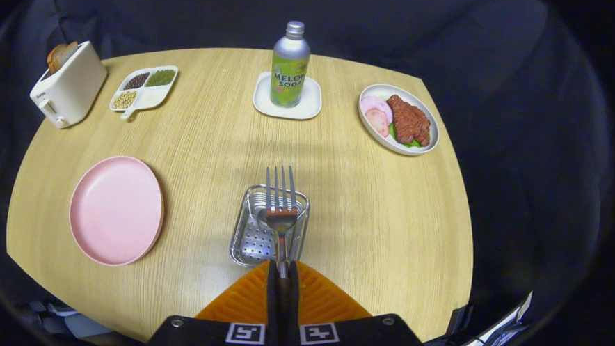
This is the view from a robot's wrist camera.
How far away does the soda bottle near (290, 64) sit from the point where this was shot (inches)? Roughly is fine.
12 in
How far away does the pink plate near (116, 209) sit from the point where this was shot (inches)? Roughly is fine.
11 in
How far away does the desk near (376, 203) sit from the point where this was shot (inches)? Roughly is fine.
15 in
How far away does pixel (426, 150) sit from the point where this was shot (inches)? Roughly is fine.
17 in
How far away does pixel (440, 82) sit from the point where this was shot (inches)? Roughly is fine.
25 in
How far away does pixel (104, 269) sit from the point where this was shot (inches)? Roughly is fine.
9 in
